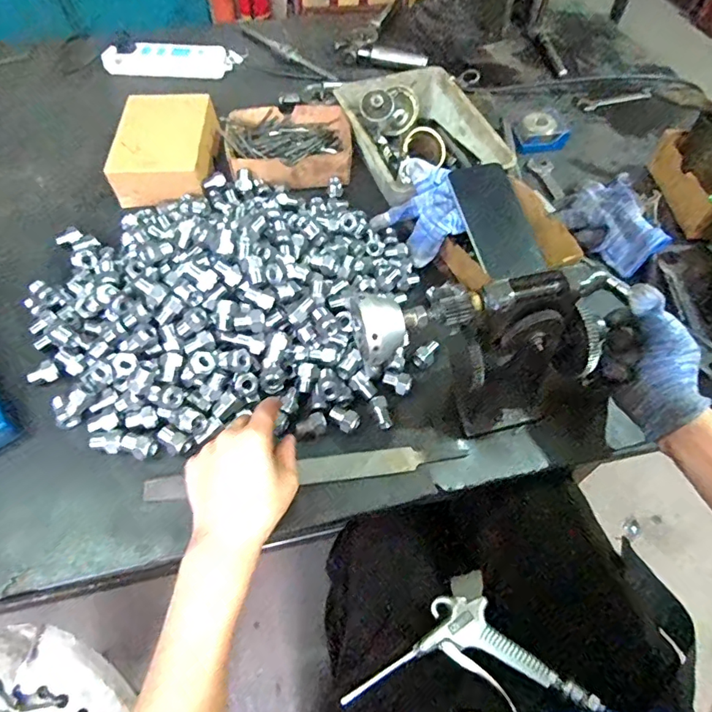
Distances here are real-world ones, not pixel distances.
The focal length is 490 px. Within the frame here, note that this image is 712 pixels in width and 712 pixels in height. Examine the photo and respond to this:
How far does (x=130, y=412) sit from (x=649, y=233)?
63.0 cm

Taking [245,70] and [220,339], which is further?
[245,70]

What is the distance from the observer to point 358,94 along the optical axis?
70.6 centimetres

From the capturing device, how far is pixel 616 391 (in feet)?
1.518

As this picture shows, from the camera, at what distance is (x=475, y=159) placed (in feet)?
2.277

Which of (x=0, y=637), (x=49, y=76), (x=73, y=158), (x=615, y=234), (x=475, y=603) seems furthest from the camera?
(x=49, y=76)

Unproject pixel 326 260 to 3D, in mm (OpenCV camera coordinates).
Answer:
(-33, -106, 538)

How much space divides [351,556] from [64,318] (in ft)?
1.383

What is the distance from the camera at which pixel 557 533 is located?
52.8cm

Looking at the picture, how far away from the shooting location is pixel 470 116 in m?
0.693

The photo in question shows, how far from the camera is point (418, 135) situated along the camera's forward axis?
672mm

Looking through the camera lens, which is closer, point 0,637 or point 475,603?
point 0,637

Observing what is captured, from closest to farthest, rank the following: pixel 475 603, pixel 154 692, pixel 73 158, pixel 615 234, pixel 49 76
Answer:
1. pixel 154 692
2. pixel 475 603
3. pixel 615 234
4. pixel 73 158
5. pixel 49 76

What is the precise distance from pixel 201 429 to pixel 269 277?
16.5 centimetres

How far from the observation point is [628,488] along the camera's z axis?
3.455ft

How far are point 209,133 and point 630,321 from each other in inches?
23.61

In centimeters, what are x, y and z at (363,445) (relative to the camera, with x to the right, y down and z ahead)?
(0.8, 8.9, 48.4)

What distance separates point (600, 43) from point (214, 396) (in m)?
1.025

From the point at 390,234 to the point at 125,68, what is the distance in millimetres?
598

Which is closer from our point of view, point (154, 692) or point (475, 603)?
point (154, 692)

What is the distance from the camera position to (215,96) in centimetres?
86.9

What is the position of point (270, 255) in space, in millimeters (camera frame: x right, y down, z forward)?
(-91, -107, 519)

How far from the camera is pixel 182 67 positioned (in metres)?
0.840
